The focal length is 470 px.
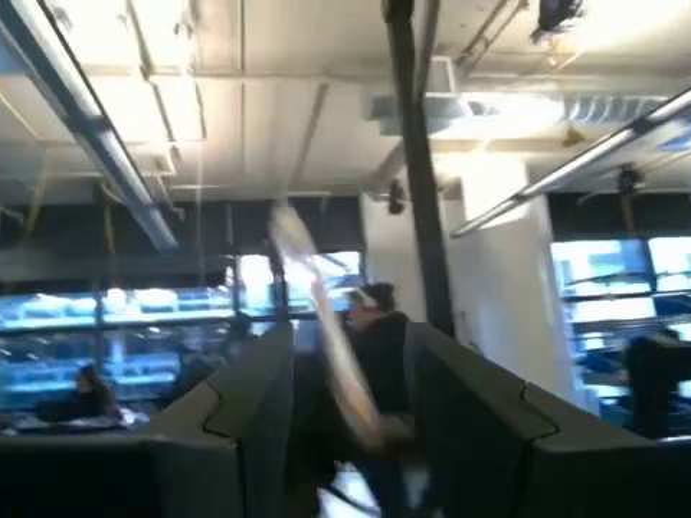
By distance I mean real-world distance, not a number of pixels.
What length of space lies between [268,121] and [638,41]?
2.50 meters

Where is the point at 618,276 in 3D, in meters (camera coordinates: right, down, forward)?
(2.836, 0.188, 5.032)

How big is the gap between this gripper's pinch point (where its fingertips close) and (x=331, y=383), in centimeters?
15.2

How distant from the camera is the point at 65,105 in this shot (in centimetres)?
195.6

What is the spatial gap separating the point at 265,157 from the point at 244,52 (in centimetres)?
126.4

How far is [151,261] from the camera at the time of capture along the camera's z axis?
4.50 m

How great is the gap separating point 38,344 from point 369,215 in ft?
11.40

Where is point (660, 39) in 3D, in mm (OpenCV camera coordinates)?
(1923, -1347, 2979)

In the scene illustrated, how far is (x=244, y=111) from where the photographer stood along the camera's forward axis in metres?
3.47

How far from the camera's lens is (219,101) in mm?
3323

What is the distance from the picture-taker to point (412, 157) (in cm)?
77.3

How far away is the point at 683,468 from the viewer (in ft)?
0.13

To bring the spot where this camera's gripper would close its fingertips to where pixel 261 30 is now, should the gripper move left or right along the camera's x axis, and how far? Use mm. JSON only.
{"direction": "left", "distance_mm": 508}

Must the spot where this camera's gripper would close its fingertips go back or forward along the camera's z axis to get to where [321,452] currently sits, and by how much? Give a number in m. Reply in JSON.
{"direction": "forward", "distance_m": 0.161}

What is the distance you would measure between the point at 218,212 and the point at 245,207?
0.928 ft

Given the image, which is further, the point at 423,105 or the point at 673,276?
the point at 673,276

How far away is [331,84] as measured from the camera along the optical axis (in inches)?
129.17

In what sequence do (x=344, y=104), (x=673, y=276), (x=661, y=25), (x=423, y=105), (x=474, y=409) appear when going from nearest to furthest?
(x=474, y=409) → (x=423, y=105) → (x=661, y=25) → (x=344, y=104) → (x=673, y=276)

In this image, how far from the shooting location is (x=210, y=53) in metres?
2.87

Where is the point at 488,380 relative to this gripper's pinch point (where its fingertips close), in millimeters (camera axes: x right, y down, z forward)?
(20, 0, -33)

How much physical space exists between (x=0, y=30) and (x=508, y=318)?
4.36 m

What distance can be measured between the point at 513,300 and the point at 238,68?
327.8cm

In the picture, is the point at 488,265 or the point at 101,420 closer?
the point at 101,420

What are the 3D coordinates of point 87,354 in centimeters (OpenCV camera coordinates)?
(-243.0, 89.9, 419.7)

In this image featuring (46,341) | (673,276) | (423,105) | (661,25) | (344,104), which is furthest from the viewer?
(673,276)

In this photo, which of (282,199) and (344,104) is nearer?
(344,104)

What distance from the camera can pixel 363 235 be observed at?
16.203ft
